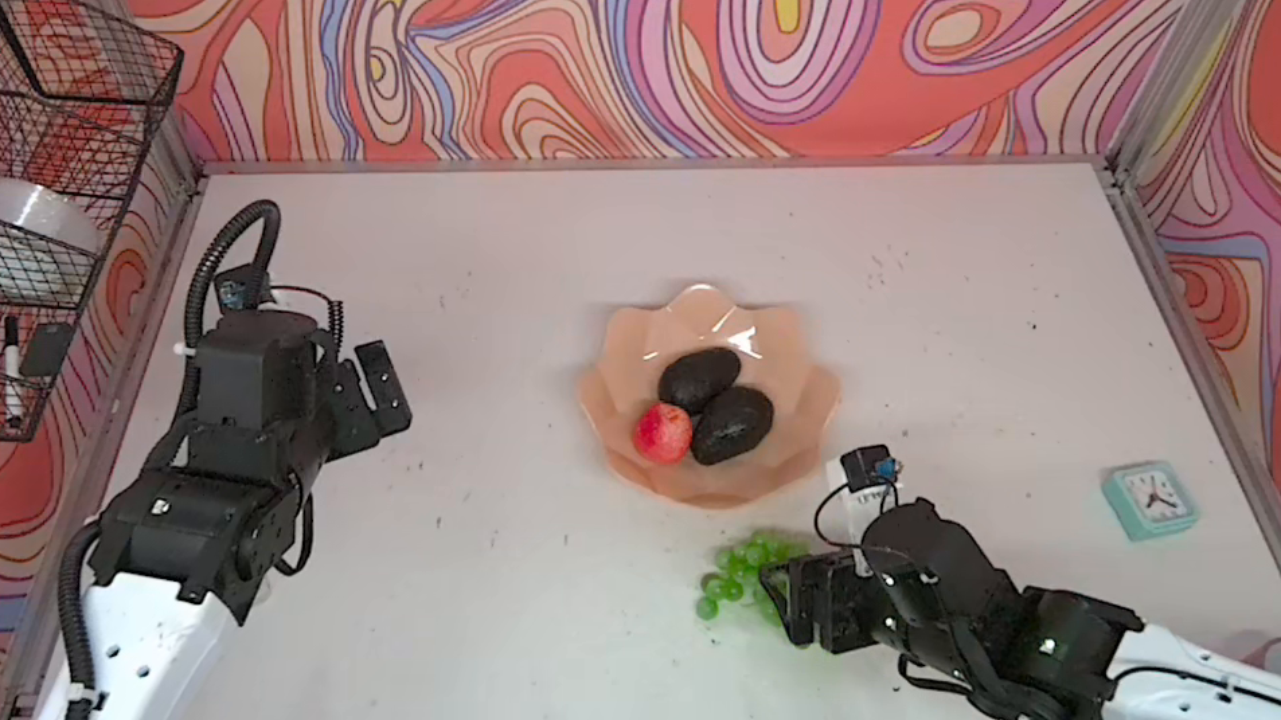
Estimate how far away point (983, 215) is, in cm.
121.6
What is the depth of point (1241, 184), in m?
1.065
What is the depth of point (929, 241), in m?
1.178
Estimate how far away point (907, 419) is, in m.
1.006
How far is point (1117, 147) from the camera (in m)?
1.270
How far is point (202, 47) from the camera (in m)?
1.131
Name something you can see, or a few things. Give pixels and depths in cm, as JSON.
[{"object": "silver tape roll", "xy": [40, 206], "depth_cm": 74.9}]
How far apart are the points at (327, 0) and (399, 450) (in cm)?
50.3
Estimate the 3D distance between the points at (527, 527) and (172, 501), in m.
0.463
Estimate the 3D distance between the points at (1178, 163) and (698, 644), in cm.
82.1
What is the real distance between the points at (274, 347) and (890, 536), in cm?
40.9
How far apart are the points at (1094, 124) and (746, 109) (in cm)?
45.0
